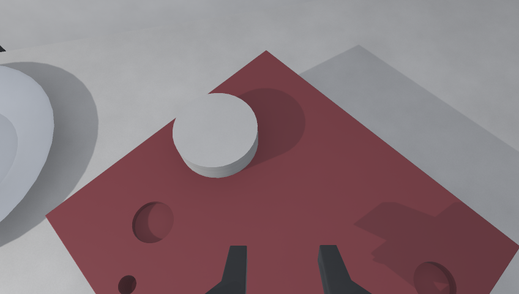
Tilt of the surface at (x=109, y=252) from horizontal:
0°
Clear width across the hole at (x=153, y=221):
23 millimetres
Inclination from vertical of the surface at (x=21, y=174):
68°
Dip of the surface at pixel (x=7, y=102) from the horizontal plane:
25°
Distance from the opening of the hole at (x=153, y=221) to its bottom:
4 millimetres
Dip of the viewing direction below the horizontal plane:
64°
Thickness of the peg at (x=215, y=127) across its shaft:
50 millimetres
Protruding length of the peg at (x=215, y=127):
17 millimetres
